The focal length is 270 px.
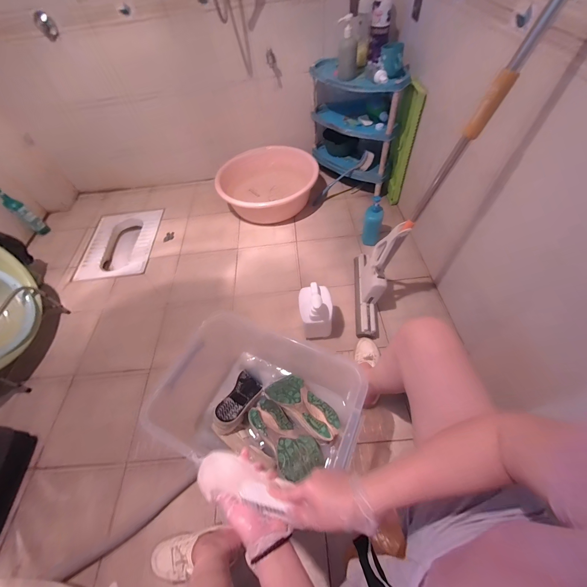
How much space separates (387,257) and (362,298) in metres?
0.21

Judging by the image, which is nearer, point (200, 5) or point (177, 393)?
point (177, 393)

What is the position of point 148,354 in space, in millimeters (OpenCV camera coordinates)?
(-563, 238, 1042)

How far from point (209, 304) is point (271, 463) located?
67.4cm

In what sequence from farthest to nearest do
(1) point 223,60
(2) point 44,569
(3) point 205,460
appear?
(1) point 223,60 > (2) point 44,569 > (3) point 205,460

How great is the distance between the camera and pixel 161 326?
1088 mm

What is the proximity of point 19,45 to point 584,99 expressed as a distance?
1.97m

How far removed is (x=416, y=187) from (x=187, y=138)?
1287 millimetres

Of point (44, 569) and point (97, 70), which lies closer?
point (44, 569)

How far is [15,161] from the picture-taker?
1.43 meters

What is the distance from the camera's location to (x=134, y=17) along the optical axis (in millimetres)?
1140

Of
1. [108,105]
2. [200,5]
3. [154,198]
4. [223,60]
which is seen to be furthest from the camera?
[154,198]

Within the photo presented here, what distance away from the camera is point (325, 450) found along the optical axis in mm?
757

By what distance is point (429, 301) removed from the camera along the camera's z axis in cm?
108.6

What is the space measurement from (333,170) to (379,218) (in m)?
0.59

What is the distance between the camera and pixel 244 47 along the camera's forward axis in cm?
121.3

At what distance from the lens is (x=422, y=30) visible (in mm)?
1002

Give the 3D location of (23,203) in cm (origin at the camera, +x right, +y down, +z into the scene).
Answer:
(-155.1, -52.0, 153.9)

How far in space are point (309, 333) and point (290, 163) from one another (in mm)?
948

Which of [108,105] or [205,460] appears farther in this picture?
[108,105]

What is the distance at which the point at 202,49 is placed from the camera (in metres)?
1.22

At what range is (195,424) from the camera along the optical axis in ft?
2.78

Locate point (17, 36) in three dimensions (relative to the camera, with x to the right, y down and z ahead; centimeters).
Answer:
(-116.6, -108.7, 113.3)
